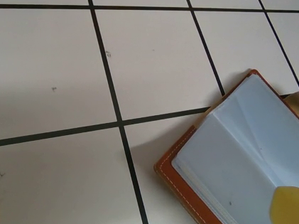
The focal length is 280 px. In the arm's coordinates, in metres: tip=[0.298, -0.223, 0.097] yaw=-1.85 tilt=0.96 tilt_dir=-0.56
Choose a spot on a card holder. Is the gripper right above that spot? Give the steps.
Card holder: pixel (251, 159)
Going straight down, the gripper lands at: (79, 212)
Gap right in the picture ~ 0.127 m
Gap up in the picture ~ 0.040 m
Picture right, in the arm's axes = (cos(yaw), sin(yaw)) = (cos(-1.85), sin(-1.85)) = (-0.276, -0.961)
Picture up, in the arm's axes = (-sin(yaw), cos(yaw)) = (0.961, -0.276)
Move = gap right * picture right + gap up * picture up = 0.127 * (-0.276, -0.961) + 0.040 * (0.961, -0.276) = (0.003, -0.133) m
Target = tip + move = (0.298, -0.223) + (0.003, -0.133) = (0.301, -0.356) m
Distance to move = sqrt(0.003**2 + (-0.133)**2) = 0.133 m
Lined up (within 0.02 m)? 0.133 >= 0.02, so no
